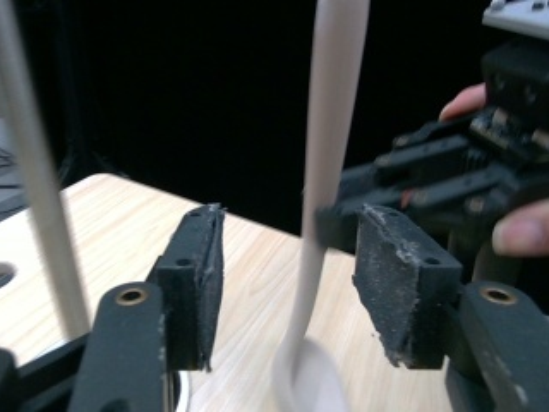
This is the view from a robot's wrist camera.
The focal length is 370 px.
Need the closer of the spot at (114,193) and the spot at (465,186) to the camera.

spot at (465,186)

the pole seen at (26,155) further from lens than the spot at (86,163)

no

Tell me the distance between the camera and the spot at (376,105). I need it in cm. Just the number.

97.0

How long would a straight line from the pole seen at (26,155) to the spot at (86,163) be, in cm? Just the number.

137.5

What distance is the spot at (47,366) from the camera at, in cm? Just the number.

6.1

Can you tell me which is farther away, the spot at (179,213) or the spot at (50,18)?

spot at (50,18)

